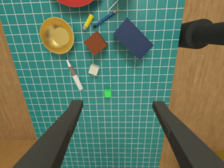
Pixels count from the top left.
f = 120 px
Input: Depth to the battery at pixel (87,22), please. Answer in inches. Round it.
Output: 15 inches
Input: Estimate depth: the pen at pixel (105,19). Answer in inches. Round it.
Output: 15 inches
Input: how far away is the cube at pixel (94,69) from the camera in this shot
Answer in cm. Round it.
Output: 42 centimeters
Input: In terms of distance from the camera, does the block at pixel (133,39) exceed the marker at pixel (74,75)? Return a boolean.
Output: False
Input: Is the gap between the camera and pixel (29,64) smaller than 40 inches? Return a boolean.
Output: True
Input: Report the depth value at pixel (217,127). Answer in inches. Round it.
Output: 49 inches
